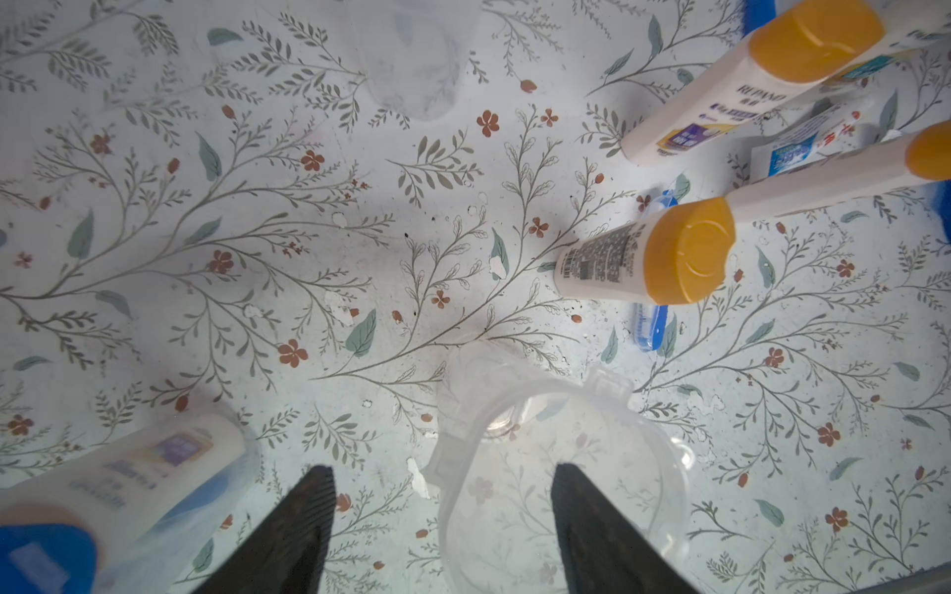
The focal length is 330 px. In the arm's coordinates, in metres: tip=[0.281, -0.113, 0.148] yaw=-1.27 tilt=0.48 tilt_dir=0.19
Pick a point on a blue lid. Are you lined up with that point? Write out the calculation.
Blue lid: pixel (61, 558)
Spot straight below the gripper: (442, 371)
Gap right in the image ~ -0.120 m
Gap up in the image ~ -0.026 m
Image right, in the arm's axes = (cos(yaw), sin(yaw)) = (cos(-1.27), sin(-1.27)) = (0.296, -0.955)
Image up, in the arm's axes = (-sin(yaw), cos(yaw)) = (0.955, 0.296)
Move = gap right * image right + gap up * image up = -0.120 * (0.296, -0.955) + (-0.026) * (0.955, 0.296) = (-0.060, 0.107) m
Target = tip + move = (0.281, -0.113) + (-0.060, 0.107) = (0.221, -0.006) m
Length of the move = sqrt((-0.060)**2 + 0.107**2) = 0.123 m
Lined up (within 0.02 m)? 0.123 >= 0.02, so no
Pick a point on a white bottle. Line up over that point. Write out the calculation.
White bottle: pixel (800, 48)
Spot straight below the gripper: (442, 371)
Gap right in the image ~ 0.150 m
Gap up in the image ~ 0.147 m
Image right, in the arm's axes = (cos(yaw), sin(yaw)) = (cos(-1.27), sin(-1.27)) = (0.296, -0.955)
Image up, in the arm's axes = (-sin(yaw), cos(yaw)) = (0.955, 0.296)
Move = gap right * image right + gap up * image up = 0.150 * (0.296, -0.955) + 0.147 * (0.955, 0.296) = (0.185, -0.100) m
Target = tip + move = (0.281, -0.113) + (0.185, -0.100) = (0.466, -0.213) m
Length of the move = sqrt(0.185**2 + (-0.100)**2) = 0.210 m
Lined up to begin with (within 0.02 m)? 0.210 >= 0.02, so no
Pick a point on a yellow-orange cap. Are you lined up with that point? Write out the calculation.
Yellow-orange cap: pixel (691, 238)
Spot straight below the gripper: (442, 371)
Gap right in the image ~ 0.097 m
Gap up in the image ~ 0.072 m
Image right, in the arm's axes = (cos(yaw), sin(yaw)) = (cos(-1.27), sin(-1.27)) = (0.296, -0.955)
Image up, in the arm's axes = (-sin(yaw), cos(yaw)) = (0.955, 0.296)
Move = gap right * image right + gap up * image up = 0.097 * (0.296, -0.955) + 0.072 * (0.955, 0.296) = (0.097, -0.071) m
Target = tip + move = (0.281, -0.113) + (0.097, -0.071) = (0.378, -0.184) m
Length of the move = sqrt(0.097**2 + (-0.071)**2) = 0.120 m
Lined up (within 0.02 m)? 0.120 >= 0.02, so no
